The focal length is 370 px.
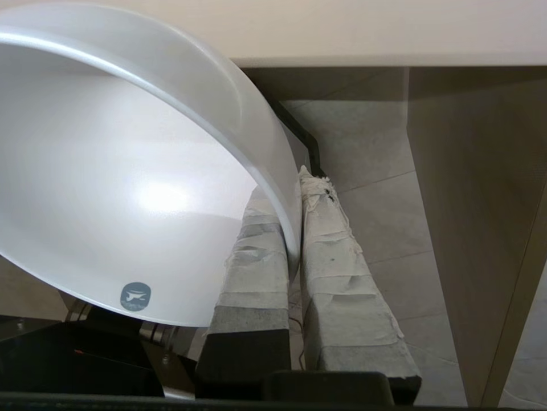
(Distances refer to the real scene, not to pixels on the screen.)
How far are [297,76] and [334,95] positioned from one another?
4.95 inches

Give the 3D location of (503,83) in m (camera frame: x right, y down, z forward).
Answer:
(0.194, -0.103, 0.319)

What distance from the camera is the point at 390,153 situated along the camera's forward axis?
1206 millimetres

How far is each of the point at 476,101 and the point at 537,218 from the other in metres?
0.18

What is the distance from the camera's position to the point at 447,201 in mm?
549

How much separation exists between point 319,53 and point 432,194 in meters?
0.56

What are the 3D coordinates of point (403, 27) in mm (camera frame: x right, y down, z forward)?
(63, -85, 181)

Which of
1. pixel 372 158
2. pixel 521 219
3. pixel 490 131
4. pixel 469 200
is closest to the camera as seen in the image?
pixel 521 219

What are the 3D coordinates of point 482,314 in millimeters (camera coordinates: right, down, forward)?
(214, 111, 384)

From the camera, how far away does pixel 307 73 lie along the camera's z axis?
1.12 metres

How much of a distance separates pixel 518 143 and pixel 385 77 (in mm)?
858

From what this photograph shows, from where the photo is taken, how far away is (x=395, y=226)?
135.5 cm

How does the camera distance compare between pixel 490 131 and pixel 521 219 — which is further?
pixel 490 131

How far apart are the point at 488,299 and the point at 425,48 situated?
28.4 cm

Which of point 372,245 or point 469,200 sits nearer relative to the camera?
point 469,200

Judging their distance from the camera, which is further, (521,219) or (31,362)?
(31,362)

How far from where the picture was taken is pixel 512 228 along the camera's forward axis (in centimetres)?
30.4

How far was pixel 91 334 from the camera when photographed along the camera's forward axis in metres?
0.51

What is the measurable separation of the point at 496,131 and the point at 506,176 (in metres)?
0.05

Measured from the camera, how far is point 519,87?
0.28m

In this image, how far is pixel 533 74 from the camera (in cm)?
26.1

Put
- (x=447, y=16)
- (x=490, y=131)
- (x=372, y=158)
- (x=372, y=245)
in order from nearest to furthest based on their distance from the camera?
(x=447, y=16)
(x=490, y=131)
(x=372, y=158)
(x=372, y=245)

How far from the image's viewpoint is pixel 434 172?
2.152ft
